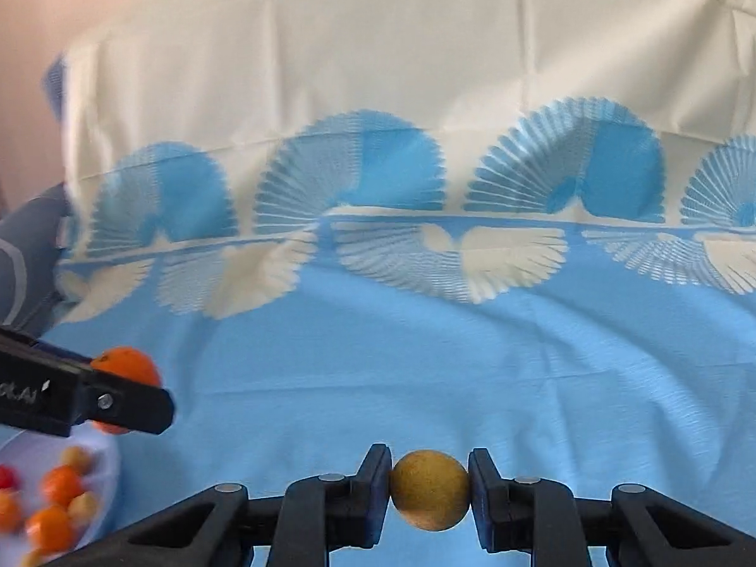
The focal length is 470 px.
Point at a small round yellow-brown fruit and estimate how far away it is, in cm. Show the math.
Pixel: (428, 490)
Endpoints: (430, 449), (430, 531)
Size in pixels = 531 − 449 = 82 px
Real size ≈ 2.2 cm
Depth = focal length × real size ÷ size in pixels = 470 × 2.2 ÷ 82 = 12.6 cm
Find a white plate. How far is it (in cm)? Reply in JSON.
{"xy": [103, 461], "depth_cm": 30.7}
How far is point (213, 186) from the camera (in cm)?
56.7
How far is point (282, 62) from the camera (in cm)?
50.1
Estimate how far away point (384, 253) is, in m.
0.529
